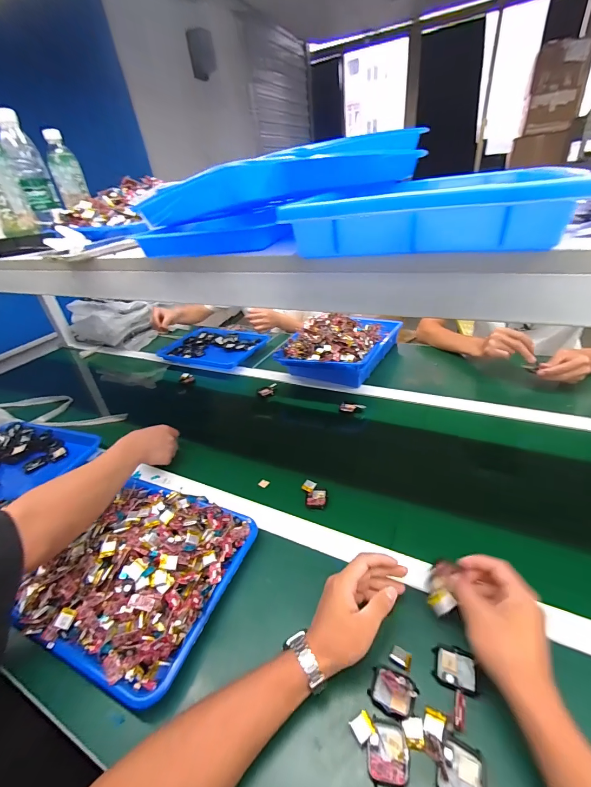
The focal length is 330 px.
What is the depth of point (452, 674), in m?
0.368
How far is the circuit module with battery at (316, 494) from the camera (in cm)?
59.8
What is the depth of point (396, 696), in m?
0.353
